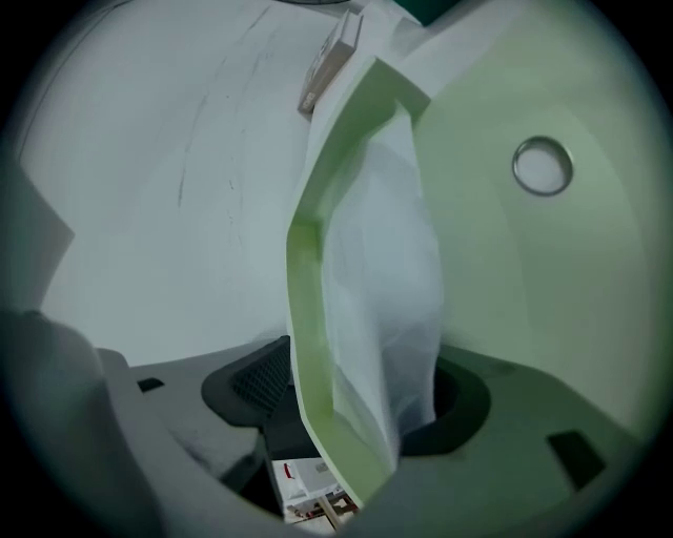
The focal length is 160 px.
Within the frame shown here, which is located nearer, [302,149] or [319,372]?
[319,372]

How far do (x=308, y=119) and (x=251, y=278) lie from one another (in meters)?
0.506

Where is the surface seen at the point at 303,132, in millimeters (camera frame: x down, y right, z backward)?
(-393, -105, -385)

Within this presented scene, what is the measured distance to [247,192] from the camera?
0.358 metres

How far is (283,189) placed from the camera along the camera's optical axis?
396 millimetres

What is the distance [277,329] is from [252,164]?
1.563ft

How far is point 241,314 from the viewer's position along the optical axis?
0.399m

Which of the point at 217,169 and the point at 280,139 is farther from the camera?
the point at 280,139

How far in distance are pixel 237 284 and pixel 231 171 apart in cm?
29.7

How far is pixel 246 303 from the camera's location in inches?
15.82

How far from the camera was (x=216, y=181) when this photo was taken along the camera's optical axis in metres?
0.316

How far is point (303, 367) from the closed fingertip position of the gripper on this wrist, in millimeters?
100

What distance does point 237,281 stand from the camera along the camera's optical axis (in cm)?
38.3

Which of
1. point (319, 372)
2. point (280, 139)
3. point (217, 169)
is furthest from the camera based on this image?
point (280, 139)

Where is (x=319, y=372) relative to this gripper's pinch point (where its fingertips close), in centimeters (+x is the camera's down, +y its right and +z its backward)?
(8.5, -1.8, -7.5)

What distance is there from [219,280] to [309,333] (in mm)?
329

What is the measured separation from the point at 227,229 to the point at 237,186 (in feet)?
0.373

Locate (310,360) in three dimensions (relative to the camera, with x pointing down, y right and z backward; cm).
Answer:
(11.9, -3.5, -18.0)

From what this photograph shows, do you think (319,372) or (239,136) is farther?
(239,136)

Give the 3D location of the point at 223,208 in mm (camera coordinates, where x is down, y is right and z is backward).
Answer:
(-144, -291, -338)

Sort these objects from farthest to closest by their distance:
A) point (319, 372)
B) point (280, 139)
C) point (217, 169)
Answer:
point (280, 139) → point (217, 169) → point (319, 372)

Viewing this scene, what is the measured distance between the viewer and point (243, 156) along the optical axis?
33.2 cm

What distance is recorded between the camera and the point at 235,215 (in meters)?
0.354

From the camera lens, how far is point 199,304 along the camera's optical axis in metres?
0.342

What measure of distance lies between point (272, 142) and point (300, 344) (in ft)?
1.606

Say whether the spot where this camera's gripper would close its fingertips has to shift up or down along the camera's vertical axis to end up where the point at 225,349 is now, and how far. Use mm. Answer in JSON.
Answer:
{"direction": "down", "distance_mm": 201}
